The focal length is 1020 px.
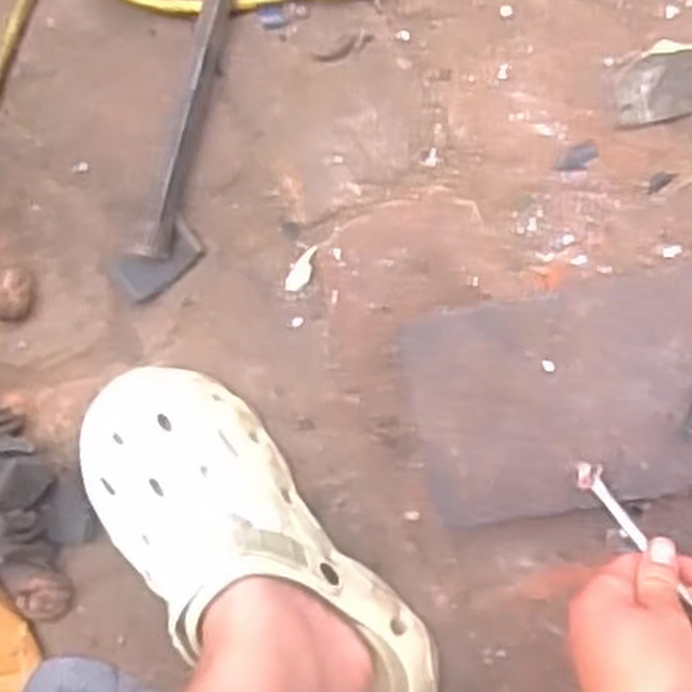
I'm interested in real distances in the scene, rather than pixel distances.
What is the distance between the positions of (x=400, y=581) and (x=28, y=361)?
28.1 cm

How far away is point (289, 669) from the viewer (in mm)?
540

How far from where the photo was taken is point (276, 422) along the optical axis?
0.638m

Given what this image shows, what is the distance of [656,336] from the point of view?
20.30 inches

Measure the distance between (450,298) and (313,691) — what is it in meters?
0.234

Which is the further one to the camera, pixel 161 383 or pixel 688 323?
pixel 161 383

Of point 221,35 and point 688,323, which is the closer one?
point 688,323

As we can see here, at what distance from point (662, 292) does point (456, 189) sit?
14.7 cm

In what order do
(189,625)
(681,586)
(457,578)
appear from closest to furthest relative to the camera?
(681,586), (189,625), (457,578)

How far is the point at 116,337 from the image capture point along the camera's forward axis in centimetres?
66.2

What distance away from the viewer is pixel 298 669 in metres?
0.546

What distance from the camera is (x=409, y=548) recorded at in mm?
635

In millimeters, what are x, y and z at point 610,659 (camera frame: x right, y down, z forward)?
(118, 139, 444)

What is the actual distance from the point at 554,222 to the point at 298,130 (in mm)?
163

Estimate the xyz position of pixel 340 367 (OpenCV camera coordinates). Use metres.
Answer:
(-0.003, 0.013, 0.624)

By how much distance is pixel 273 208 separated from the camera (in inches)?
24.74

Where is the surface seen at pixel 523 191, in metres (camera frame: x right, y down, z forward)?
(0.104, -0.090, 0.589)

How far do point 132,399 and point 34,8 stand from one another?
0.821 ft

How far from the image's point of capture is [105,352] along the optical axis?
0.667 m

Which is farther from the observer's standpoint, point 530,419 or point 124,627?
point 124,627

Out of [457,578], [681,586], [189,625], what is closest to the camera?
[681,586]

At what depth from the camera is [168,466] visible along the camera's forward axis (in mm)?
593

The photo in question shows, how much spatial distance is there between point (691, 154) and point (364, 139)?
0.189 meters
